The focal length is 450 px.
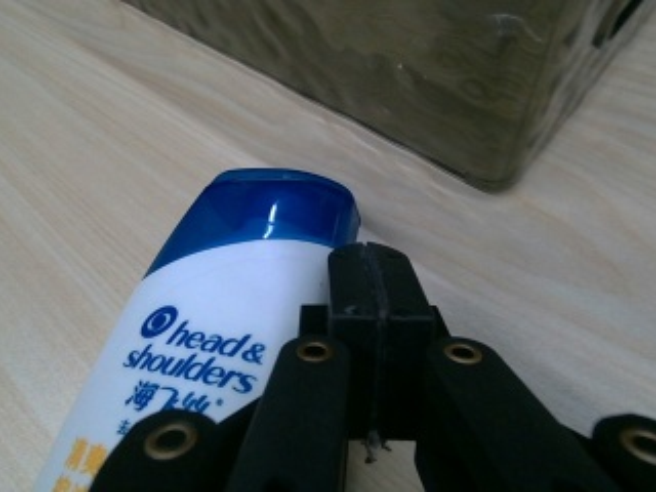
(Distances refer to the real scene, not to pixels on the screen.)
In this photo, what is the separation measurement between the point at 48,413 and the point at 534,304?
14.4 centimetres

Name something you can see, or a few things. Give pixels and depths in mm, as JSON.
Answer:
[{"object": "bottle", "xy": [214, 308], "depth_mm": 102}]

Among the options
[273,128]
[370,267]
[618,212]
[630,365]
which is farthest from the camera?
[273,128]

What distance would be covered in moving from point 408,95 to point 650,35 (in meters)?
0.106

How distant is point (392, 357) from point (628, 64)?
0.156m

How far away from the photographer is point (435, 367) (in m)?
0.067

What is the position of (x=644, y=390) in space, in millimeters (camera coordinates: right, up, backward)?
(79, -36, -111)

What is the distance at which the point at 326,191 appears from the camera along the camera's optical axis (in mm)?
112

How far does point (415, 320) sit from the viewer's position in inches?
2.89

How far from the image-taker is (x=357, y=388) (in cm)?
7.5

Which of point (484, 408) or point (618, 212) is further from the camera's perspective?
point (618, 212)

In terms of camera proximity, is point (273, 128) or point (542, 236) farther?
point (273, 128)

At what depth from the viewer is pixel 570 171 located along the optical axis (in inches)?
5.67

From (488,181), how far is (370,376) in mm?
89

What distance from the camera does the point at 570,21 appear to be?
0.092 meters

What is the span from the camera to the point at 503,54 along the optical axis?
0.332 ft

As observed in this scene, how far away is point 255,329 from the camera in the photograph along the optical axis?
0.093 m

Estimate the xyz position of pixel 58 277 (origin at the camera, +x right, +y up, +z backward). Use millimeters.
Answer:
(-93, -11, -152)
